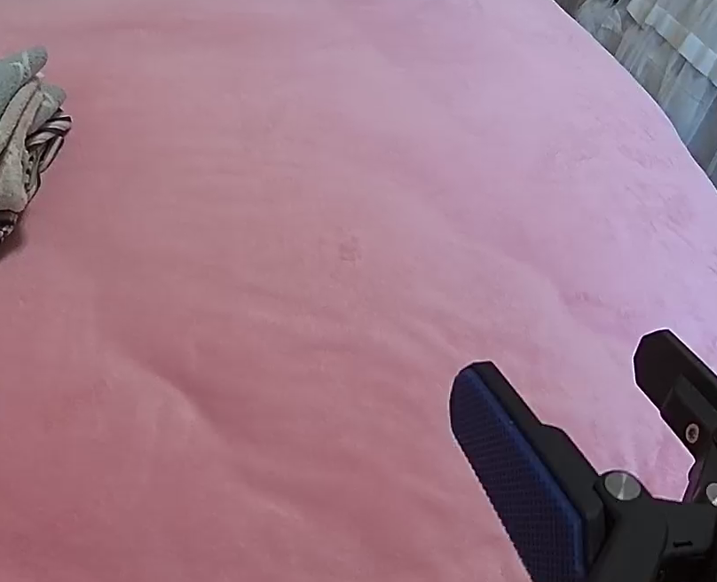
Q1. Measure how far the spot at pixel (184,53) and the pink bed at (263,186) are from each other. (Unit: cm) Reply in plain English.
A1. The real-world distance between the spot at pixel (184,53) and the pink bed at (263,186) is approximately 30.8 centimetres.

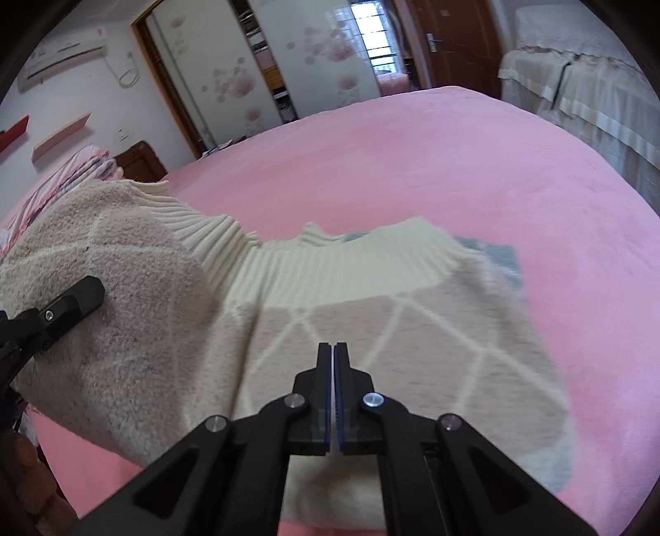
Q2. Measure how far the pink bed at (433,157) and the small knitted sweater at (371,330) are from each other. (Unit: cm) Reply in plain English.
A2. The real-world distance between the pink bed at (433,157) and the small knitted sweater at (371,330) is approximately 34.7 centimetres.

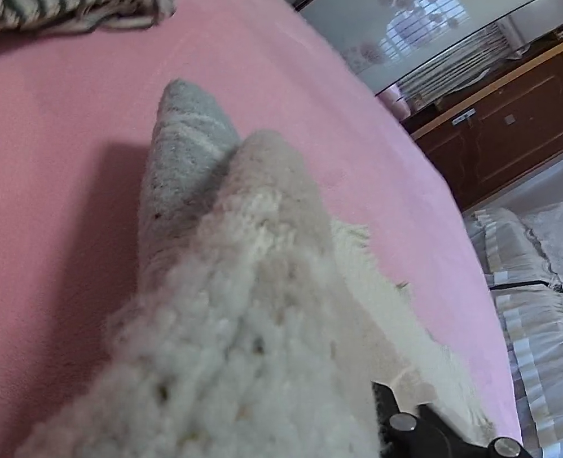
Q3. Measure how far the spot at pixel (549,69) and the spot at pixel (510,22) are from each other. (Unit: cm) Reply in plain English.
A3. The real-world distance between the spot at pixel (549,69) and the spot at pixel (510,22) is approximately 93.0 centimetres.

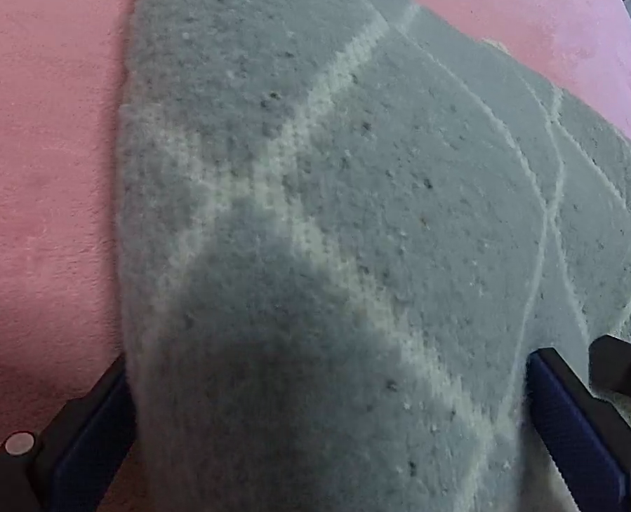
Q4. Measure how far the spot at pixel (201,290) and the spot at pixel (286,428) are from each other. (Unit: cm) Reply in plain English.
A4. The real-world distance between the spot at pixel (201,290) and the spot at pixel (286,428) is approximately 3.1 centimetres.

